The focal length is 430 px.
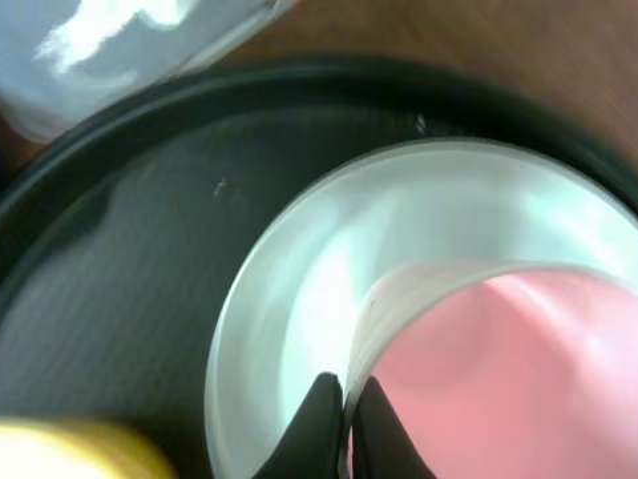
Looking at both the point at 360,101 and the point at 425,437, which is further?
the point at 360,101

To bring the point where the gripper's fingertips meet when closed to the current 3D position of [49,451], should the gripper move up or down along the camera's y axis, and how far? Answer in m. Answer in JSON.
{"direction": "down", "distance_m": 0.034}

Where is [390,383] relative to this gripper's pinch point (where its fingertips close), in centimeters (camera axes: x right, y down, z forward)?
(2.0, 1.7, 5.7)

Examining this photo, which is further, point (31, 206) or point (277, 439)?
point (31, 206)

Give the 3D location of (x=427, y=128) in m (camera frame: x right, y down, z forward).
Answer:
(0.049, -0.050, 0.190)

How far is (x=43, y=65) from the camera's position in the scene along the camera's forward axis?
202mm

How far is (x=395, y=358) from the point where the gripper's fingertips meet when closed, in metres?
0.064

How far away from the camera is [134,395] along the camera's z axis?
0.628 feet

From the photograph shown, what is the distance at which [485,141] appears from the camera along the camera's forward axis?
0.181 metres

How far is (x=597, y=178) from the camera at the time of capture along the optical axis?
0.167 m

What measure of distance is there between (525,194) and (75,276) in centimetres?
20.0

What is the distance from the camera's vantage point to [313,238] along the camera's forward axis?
18.3 centimetres

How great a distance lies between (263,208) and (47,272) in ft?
0.336

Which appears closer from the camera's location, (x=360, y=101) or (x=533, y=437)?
(x=533, y=437)

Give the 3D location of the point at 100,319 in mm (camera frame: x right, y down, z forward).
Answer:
(-96, 36, 197)

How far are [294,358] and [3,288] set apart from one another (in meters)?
0.136

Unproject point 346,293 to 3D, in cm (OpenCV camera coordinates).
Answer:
(1.2, 2.3, 18.1)

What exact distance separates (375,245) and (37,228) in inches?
5.95

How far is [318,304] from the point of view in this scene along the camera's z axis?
0.182m

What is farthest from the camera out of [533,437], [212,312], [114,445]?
[212,312]

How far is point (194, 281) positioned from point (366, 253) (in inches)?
3.02

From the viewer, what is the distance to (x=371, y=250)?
0.597ft

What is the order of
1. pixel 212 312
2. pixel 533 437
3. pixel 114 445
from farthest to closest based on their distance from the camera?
pixel 212 312 > pixel 114 445 > pixel 533 437

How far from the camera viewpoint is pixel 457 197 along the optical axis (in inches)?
7.08

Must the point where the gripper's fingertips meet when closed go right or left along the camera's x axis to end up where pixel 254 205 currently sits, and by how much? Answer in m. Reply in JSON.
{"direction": "left", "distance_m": 0.034}

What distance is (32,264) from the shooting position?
7.96 inches

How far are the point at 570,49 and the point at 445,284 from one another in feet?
0.425
